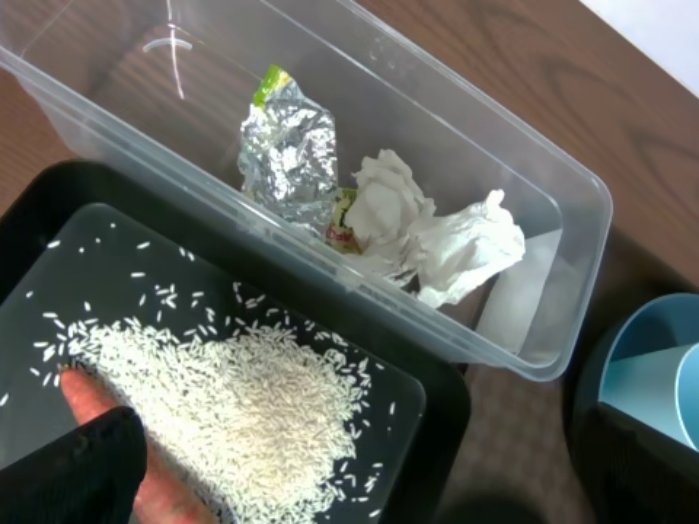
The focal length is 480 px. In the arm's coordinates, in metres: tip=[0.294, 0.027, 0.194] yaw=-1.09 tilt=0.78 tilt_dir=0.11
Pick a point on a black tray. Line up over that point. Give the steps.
Black tray: pixel (82, 205)
Where the gripper would land: (238, 402)
Offset right in the picture ~ -0.096 m
Offset up in the picture ~ 0.109 m
Picture right, in the arm's axes = (cos(yaw), sin(yaw)) = (cos(-1.09), sin(-1.09)) = (0.462, -0.887)
Picture up, in the arm's axes = (-sin(yaw), cos(yaw)) = (0.887, 0.462)
Move = offset right * picture right + offset up * picture up = -0.096 * (0.462, -0.887) + 0.109 * (0.887, 0.462) = (0.052, 0.136) m
Target = tip + move = (0.294, 0.027) + (0.052, 0.136) = (0.346, 0.163) m
Length of the move = sqrt(0.052**2 + 0.136**2) = 0.146 m
Lined up before the move (within 0.02 m)? 0.146 >= 0.02, so no
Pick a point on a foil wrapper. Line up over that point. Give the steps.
Foil wrapper: pixel (289, 125)
Where the gripper would land: (238, 402)
Offset right in the picture ~ 0.014 m
Offset up in the picture ~ 0.161 m
Picture right, in the arm's axes = (cos(yaw), sin(yaw)) = (cos(-1.09), sin(-1.09)) = (0.462, -0.887)
Picture up, in the arm's axes = (-sin(yaw), cos(yaw)) = (0.887, 0.462)
Move = offset right * picture right + offset up * picture up = 0.014 * (0.462, -0.887) + 0.161 * (0.887, 0.462) = (0.149, 0.062) m
Target = tip + move = (0.294, 0.027) + (0.149, 0.062) = (0.443, 0.089) m
Length of the move = sqrt(0.149**2 + 0.062**2) = 0.161 m
Lined up before the move (within 0.02 m)? 0.161 >= 0.02, so no
